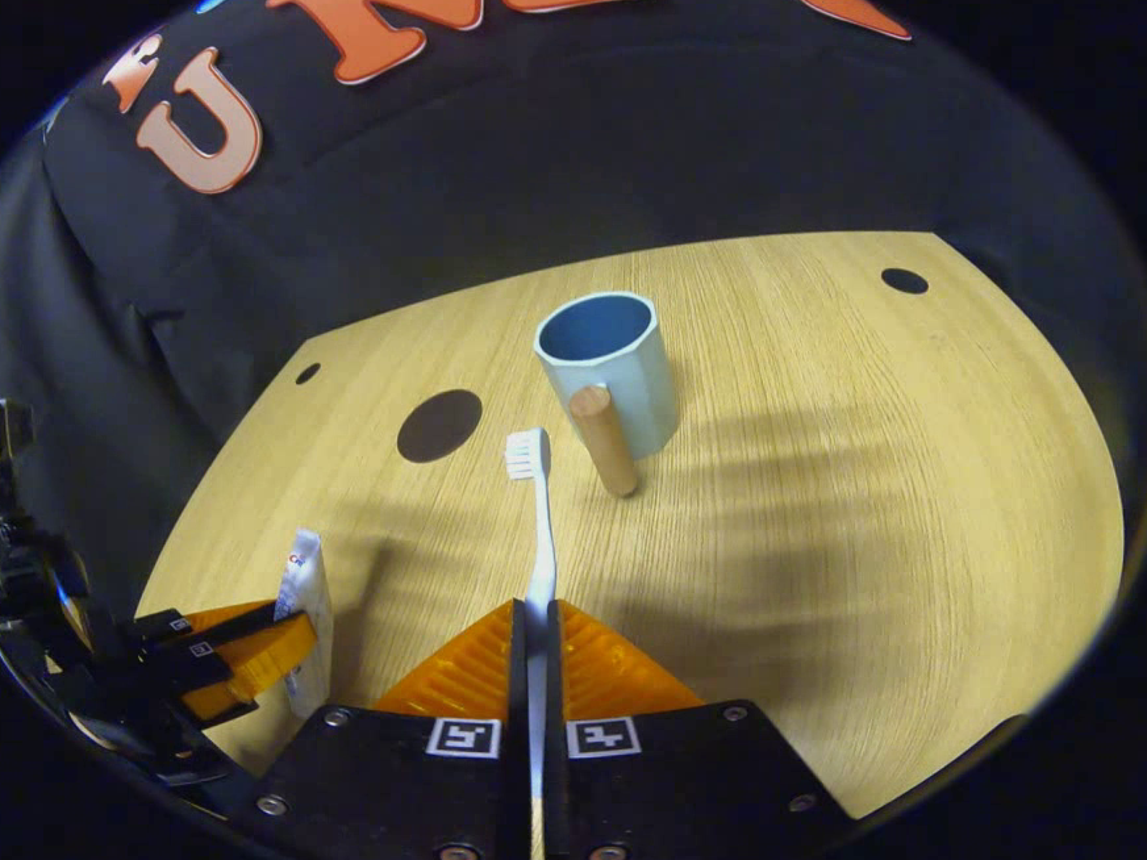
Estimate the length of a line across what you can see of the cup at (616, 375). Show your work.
True span: about 7.1 cm
Edge pixels: (554, 390), (667, 363)
Span in pixels = sqrt((667 - 554)^2 + (390 - 363)^2) = 116 px
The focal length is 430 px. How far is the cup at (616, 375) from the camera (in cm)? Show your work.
Distance = focal length * true span / span in pixels = 430 * 7.1 / 116 = 26.3 cm
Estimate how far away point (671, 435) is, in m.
0.311
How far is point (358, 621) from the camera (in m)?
0.301
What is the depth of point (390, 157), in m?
0.415
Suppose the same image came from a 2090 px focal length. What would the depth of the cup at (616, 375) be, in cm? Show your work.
Distance = focal length * true span / span in pixels = 2090 * 7.1 / 116 = 127.9 cm
